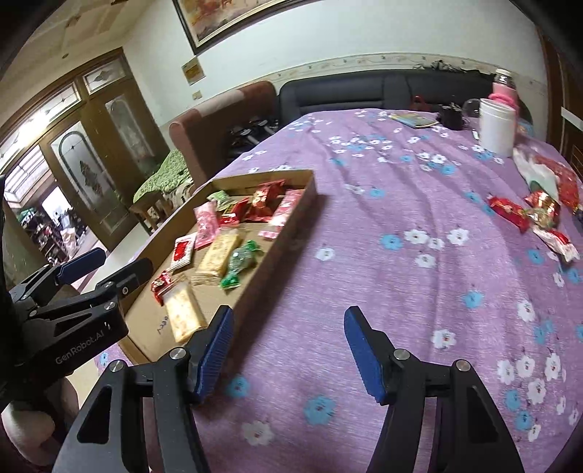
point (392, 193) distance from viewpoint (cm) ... 26.7
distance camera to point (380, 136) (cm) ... 41.0
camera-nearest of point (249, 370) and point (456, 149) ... point (249, 370)
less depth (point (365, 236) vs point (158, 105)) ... point (365, 236)
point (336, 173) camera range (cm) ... 33.5
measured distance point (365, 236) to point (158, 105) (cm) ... 350.6
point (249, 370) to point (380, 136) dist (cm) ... 48.6
